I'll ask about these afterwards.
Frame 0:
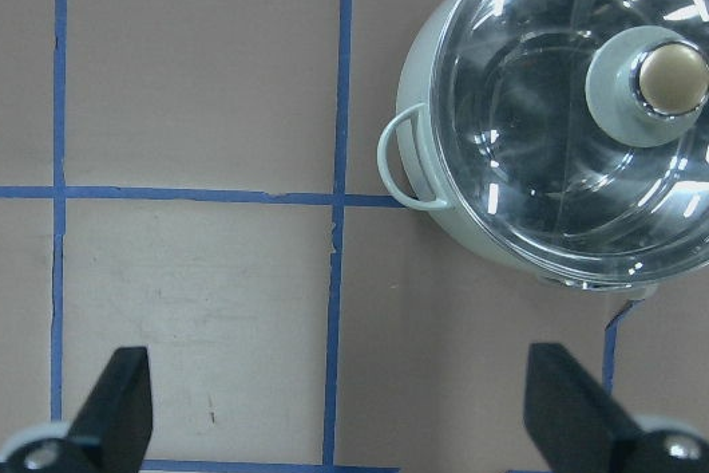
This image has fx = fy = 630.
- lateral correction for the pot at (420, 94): Right
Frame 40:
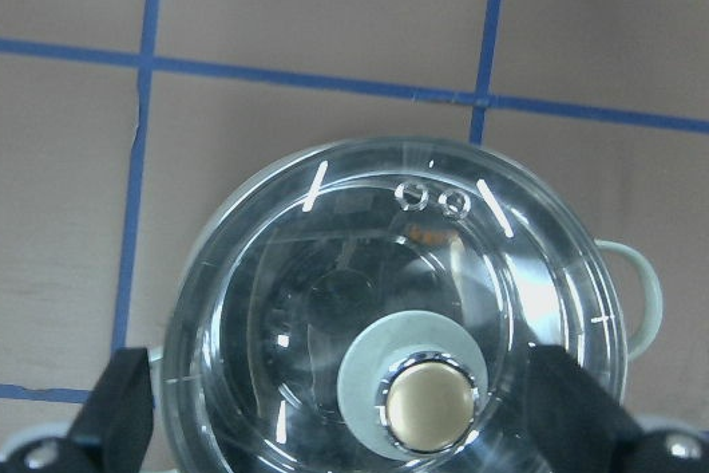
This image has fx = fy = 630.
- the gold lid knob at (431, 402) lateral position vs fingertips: 45 mm right
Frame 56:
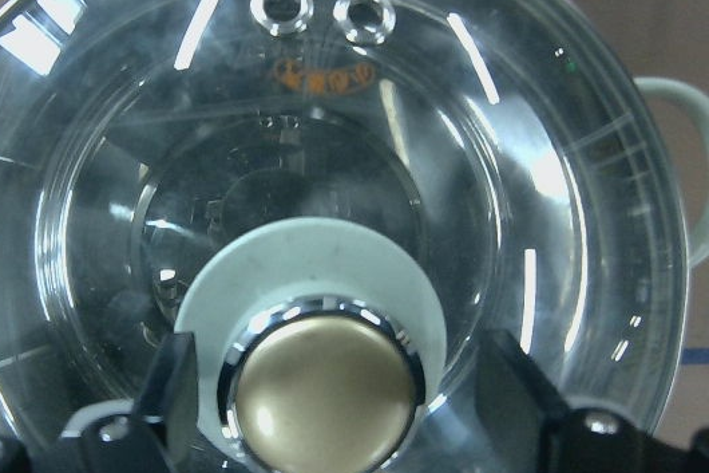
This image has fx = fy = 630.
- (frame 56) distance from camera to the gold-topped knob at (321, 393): 130 mm
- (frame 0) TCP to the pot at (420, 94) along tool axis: 274 mm
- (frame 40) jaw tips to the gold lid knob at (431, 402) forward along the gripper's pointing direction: 93 mm
